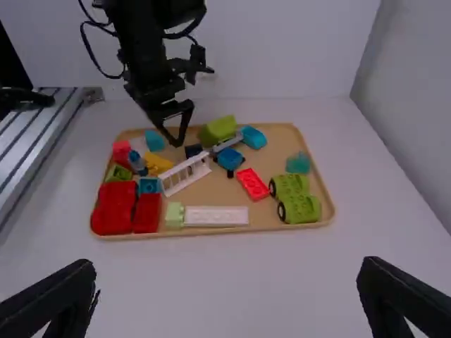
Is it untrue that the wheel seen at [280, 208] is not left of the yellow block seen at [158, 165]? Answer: No
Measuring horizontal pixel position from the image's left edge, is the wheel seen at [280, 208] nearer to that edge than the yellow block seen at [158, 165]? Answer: No
